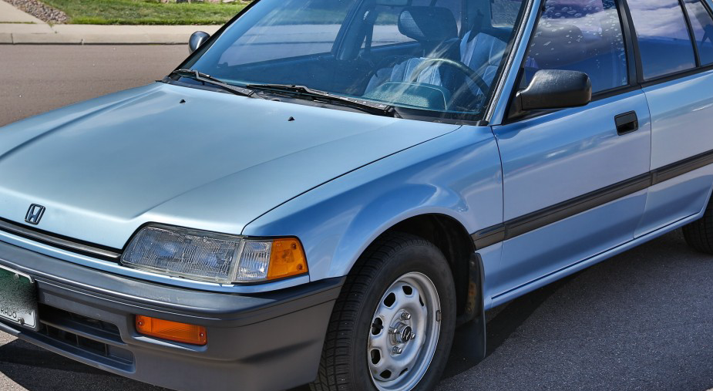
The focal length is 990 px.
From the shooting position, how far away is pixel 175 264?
10.4 feet

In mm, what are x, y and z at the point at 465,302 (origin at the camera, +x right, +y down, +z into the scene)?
(440, 431, 4002)

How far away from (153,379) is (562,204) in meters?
1.94

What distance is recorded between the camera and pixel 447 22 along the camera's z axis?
4326 mm

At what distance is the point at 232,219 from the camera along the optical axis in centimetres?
316

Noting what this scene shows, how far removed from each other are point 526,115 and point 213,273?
1.61m

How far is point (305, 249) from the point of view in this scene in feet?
10.5

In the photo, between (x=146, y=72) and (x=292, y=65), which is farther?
(x=146, y=72)

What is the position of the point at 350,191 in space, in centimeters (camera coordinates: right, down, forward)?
(-2, -1, 336)

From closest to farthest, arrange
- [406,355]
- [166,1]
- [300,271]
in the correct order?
1. [300,271]
2. [406,355]
3. [166,1]

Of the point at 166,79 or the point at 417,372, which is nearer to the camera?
the point at 417,372

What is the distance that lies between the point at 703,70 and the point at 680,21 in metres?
0.29

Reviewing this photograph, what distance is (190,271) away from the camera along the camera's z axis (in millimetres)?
3147

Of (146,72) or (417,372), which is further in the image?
(146,72)

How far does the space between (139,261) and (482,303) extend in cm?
145

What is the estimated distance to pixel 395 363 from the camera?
3717 millimetres

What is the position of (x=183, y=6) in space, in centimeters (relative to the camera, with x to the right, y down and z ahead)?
(-300, -327, 1710)

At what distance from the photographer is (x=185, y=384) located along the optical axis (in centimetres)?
319

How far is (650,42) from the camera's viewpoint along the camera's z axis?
4.95 m

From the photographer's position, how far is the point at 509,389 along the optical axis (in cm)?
404

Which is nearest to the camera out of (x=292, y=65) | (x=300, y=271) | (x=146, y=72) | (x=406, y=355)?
(x=300, y=271)

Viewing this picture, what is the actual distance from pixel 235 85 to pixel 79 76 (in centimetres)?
723

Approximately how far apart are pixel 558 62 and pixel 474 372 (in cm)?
142
